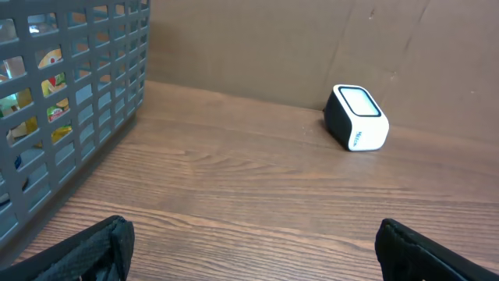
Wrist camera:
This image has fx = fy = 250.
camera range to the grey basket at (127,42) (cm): 31
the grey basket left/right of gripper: left
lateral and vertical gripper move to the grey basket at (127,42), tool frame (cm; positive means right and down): -15, -4
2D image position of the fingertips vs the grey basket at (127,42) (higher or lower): lower
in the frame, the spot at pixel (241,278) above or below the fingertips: below
